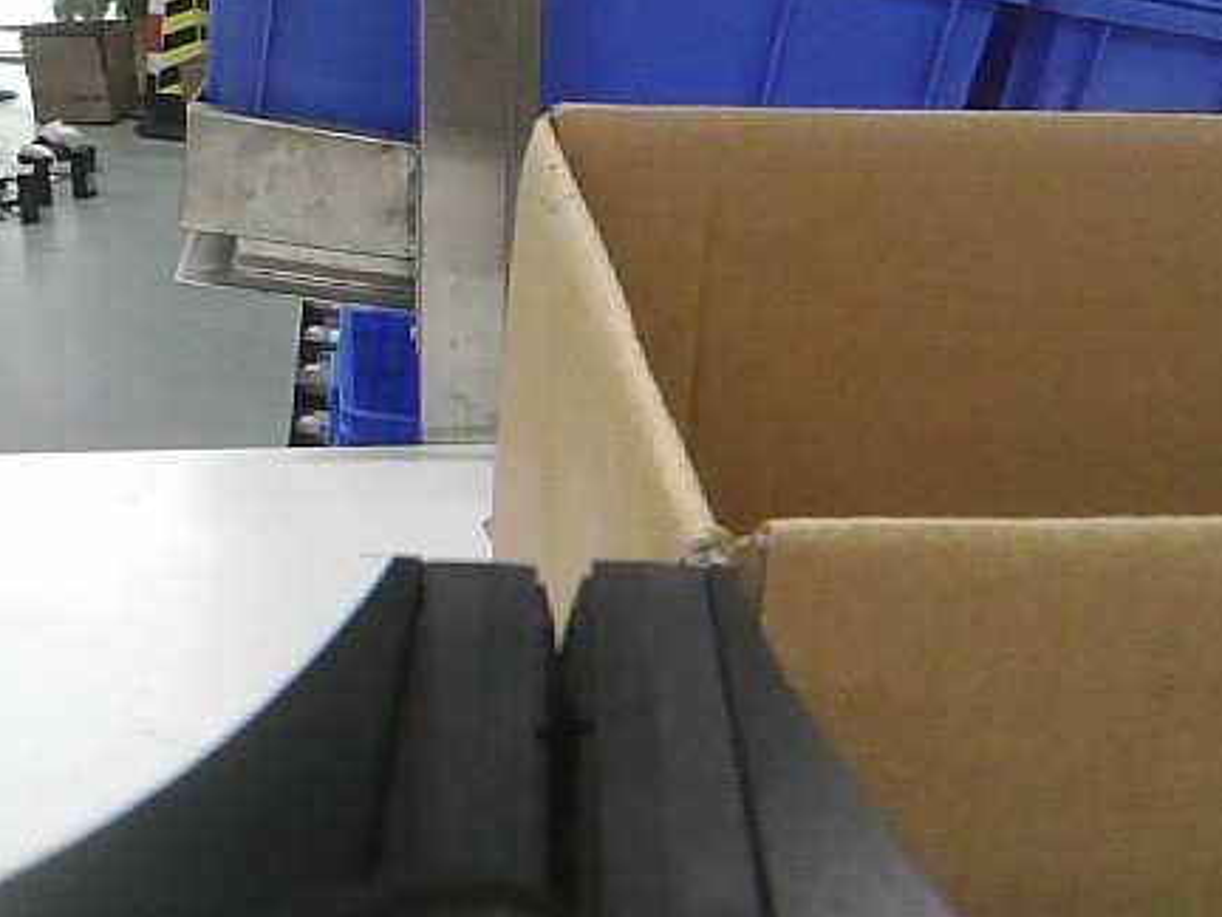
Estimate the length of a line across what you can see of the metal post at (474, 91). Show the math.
True size ≈ 5.8 cm
Edges: (426, 91), (539, 92)
Size in pixels = √((539 - 426)² + (92 - 91)²) = 113 px
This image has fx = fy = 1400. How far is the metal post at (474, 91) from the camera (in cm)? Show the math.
Distance from the camera = focal length · true size / size in pixels = 1400 · 5.8 / 113 = 71.9 cm
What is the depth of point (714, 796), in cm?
8.1
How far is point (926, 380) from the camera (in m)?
0.485
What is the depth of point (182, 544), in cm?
68.0
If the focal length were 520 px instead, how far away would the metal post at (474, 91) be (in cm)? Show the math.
Distance from the camera = focal length · true size / size in pixels = 520 · 5.8 / 113 = 26.7 cm
